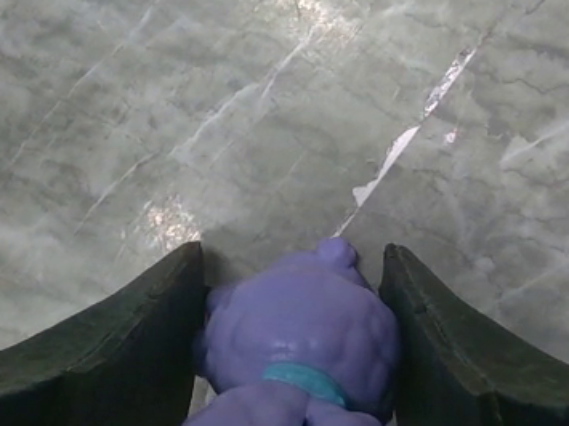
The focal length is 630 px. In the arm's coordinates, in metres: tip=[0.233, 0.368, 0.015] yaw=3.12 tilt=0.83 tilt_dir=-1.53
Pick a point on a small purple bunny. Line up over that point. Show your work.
Small purple bunny: at (297, 345)
Where the gripper would land: (292, 260)
Error right in the image ≈ 0.006 m
Error up in the image ≈ -0.005 m
Image right, in the arm's axes = (cos(yaw), sin(yaw)) = (cos(3.12), sin(3.12)) = (-1.000, 0.022)
Image up, in the arm's axes = (-sin(yaw), cos(yaw)) = (-0.022, -1.000)
Move = error right × image right + error up × image up = 0.006 × (-1.000, 0.022) + (-0.005) × (-0.022, -1.000) = (-0.006, 0.005) m
New position = tip + move = (0.233, 0.368) + (-0.006, 0.005) = (0.227, 0.373) m
Distance to move = √((-0.006)² + 0.005²) = 0.008 m
Lined up before the move (within 0.02 m)? 0.008 < 0.02, so yes
